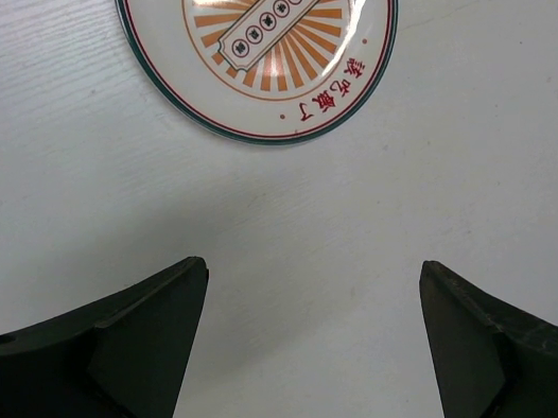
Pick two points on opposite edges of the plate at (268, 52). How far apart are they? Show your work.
Physical size ≈ 17.2 cm
Opposite edges: (135, 53), (390, 53)
Size in the image = 390 - 135 = 255 px
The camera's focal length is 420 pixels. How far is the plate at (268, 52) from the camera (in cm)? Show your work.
Distance = focal length × physical size / size in the image = 420 × 17.2 / 255 = 28.3 cm
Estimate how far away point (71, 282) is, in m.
0.26
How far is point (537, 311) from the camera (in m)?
0.45
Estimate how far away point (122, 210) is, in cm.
26.6
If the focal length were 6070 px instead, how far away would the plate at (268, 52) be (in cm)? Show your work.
Distance = focal length × physical size / size in the image = 6070 × 17.2 / 255 = 409.4 cm
